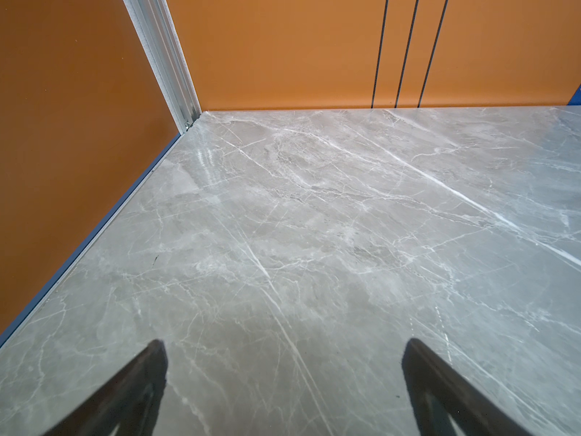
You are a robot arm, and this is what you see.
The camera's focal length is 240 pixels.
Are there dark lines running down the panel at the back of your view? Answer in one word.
Yes
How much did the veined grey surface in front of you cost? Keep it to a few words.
Can't tell from a photo.
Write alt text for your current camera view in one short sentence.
Two dark gripper fingers over an empty grey marble-patterned surface bordered by orange panels.
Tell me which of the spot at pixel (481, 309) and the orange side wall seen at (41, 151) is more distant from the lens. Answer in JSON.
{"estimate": "orange side wall seen at (41, 151)"}
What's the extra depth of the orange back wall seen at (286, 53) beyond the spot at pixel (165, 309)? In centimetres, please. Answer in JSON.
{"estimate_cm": 19.1}
